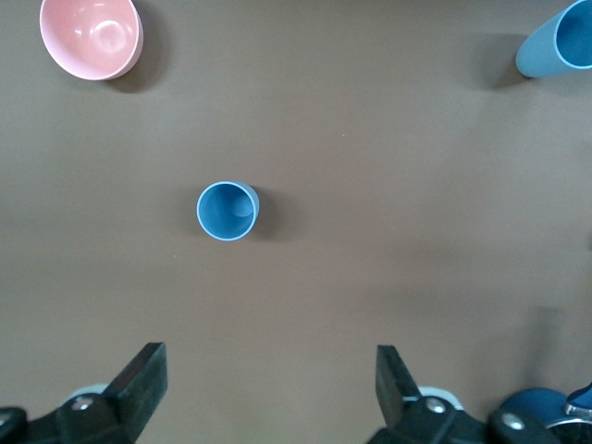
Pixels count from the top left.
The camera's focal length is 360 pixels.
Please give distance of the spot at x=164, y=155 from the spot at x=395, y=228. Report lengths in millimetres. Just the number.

385

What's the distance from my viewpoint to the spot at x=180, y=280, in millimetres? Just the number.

604

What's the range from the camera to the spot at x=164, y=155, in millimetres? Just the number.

565

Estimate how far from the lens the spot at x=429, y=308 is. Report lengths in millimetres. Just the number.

596

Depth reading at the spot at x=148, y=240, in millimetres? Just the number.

592

